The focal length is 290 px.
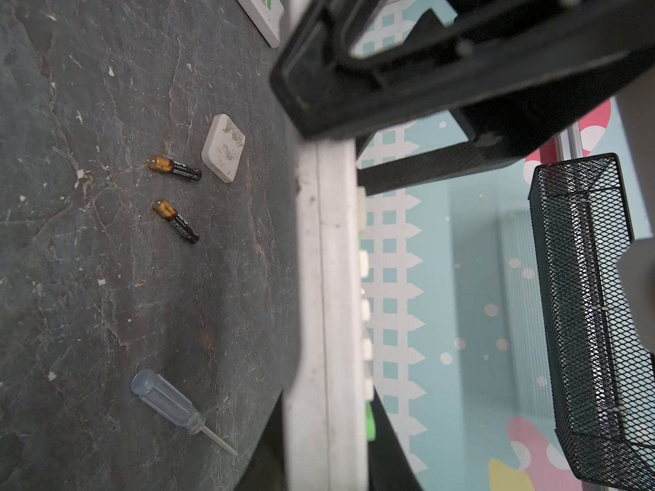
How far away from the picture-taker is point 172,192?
0.782 ft

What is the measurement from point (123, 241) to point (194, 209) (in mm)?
67

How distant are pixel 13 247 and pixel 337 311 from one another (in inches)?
7.43

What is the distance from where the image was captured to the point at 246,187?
0.325 metres

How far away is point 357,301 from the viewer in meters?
0.061

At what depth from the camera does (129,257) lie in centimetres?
20.6

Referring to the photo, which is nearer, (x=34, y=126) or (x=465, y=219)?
(x=34, y=126)

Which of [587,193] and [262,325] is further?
[587,193]

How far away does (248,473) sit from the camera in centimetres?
6.5

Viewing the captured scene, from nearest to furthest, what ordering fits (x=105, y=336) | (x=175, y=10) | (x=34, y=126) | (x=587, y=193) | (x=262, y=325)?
(x=34, y=126), (x=105, y=336), (x=175, y=10), (x=262, y=325), (x=587, y=193)

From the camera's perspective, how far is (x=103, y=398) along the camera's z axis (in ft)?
0.620

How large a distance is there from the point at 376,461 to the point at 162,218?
225 mm

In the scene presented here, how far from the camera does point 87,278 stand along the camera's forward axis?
0.182 metres

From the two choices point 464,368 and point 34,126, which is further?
point 464,368

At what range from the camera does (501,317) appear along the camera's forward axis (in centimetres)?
53.9

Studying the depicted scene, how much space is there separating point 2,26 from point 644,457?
0.703 metres

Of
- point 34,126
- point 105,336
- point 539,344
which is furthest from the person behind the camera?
point 539,344

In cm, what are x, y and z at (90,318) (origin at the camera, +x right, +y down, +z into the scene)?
(-14.8, 4.2, 18.3)

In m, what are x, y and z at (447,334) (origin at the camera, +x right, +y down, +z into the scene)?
(0.234, 0.161, 0.568)

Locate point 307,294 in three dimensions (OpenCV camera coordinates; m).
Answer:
(-0.004, 0.010, 0.062)

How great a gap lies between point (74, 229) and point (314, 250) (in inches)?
7.43

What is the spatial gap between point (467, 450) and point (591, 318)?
29.7 cm

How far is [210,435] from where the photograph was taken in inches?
10.53
